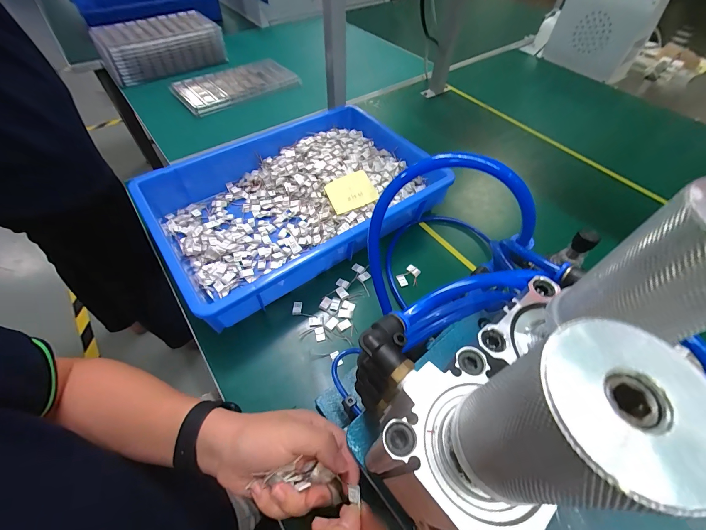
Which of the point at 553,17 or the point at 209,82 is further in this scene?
the point at 553,17

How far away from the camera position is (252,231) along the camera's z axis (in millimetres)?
509

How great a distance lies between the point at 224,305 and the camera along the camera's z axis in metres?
0.351

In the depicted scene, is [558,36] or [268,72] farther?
[558,36]

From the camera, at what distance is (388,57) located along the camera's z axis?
42.43 inches

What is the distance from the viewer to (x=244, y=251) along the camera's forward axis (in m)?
0.479

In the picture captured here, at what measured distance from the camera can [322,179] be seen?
53.3 cm

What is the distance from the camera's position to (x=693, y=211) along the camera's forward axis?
0.070 m

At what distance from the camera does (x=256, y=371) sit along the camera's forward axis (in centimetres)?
38.4

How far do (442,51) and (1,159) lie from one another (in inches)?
36.07

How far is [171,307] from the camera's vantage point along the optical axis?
3.091 feet

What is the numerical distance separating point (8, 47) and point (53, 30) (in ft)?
2.553

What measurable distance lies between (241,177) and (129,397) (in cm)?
38.9

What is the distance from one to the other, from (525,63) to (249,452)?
1.288 m

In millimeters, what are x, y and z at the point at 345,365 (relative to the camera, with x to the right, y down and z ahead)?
(-9, 128, 387)

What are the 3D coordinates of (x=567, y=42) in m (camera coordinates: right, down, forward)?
(0.652, -0.675, 0.929)

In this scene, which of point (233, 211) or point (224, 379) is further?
point (233, 211)

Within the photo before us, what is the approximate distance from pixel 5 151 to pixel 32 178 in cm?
6.3

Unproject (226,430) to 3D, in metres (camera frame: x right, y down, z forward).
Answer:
(-0.116, 0.150, 0.278)

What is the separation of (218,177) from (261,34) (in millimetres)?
849

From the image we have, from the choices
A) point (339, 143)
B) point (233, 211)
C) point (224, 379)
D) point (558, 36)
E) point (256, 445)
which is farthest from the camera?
point (558, 36)

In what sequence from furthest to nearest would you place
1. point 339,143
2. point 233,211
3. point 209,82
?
point 209,82
point 339,143
point 233,211

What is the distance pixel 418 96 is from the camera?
82.2 centimetres
